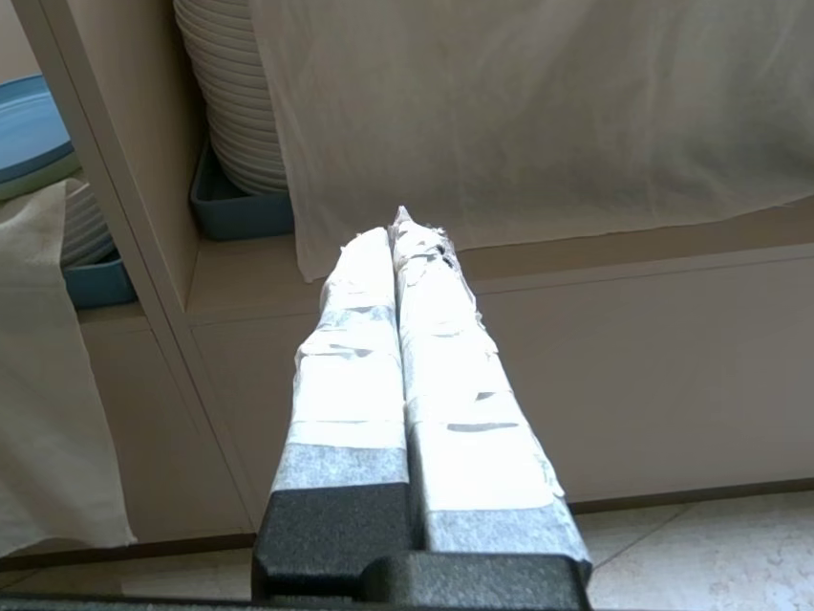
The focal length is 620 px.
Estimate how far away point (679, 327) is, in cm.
50.3
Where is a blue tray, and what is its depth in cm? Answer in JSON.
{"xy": [239, 215], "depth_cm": 51.9}
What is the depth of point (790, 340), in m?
0.520
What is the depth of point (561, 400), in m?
0.554
